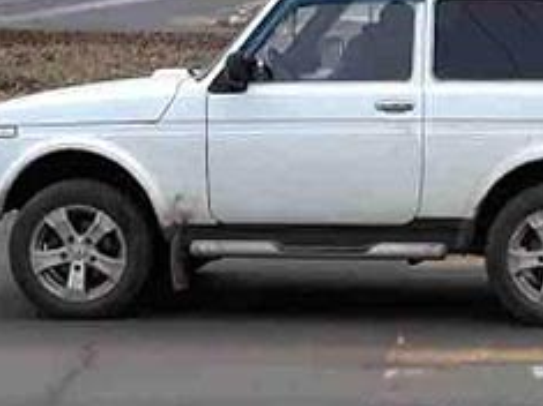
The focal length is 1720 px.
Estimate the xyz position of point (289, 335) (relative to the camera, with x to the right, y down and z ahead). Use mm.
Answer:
(87, 618, 8022)

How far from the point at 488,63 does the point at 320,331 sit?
1.49 meters

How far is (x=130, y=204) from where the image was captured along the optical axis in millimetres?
8344

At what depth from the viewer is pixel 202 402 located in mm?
6776

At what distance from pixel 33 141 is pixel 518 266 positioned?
7.83 ft

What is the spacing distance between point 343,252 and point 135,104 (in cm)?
121

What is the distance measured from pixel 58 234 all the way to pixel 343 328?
1.45 meters

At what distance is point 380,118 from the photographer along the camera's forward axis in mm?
7994

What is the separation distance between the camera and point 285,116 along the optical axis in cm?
807

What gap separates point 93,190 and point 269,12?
1.20m

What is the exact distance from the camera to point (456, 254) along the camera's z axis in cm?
825

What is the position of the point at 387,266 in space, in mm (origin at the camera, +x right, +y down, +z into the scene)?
(663, 365, 9838)

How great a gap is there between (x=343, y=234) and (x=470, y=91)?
0.91 metres

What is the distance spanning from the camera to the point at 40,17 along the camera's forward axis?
124 feet

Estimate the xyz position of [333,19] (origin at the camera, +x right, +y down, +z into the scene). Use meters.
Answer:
(0.30, -0.88, 8.19)

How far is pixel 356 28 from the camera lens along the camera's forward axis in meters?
8.17

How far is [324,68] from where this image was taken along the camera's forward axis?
815 cm

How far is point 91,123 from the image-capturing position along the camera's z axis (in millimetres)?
8249
